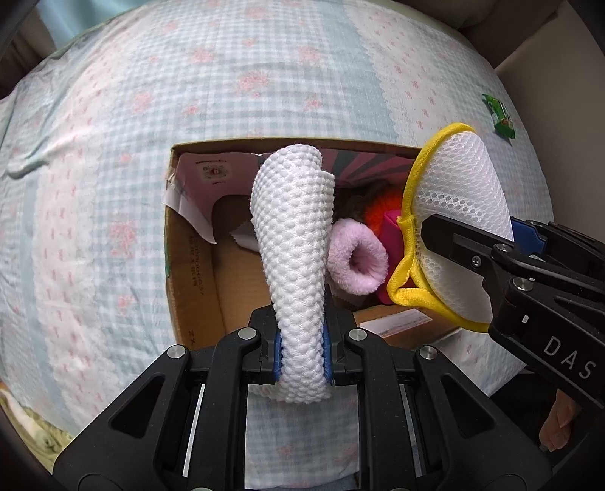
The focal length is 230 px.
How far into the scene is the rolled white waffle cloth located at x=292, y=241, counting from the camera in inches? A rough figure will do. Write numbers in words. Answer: three inches
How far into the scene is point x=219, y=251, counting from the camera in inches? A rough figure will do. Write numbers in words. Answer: nine inches
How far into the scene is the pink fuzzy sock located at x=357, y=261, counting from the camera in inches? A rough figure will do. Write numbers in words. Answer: nine inches
